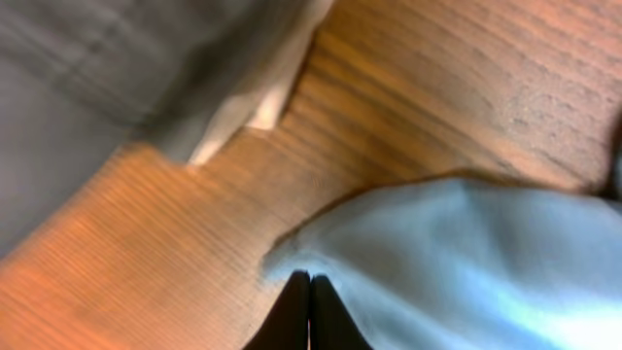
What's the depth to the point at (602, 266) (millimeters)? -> 90 millimeters
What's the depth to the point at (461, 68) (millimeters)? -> 92 millimeters
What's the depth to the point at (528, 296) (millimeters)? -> 97 millimeters
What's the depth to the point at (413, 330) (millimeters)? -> 113 millimeters
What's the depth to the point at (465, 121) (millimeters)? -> 94 millimeters
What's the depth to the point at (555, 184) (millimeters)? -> 91 millimeters
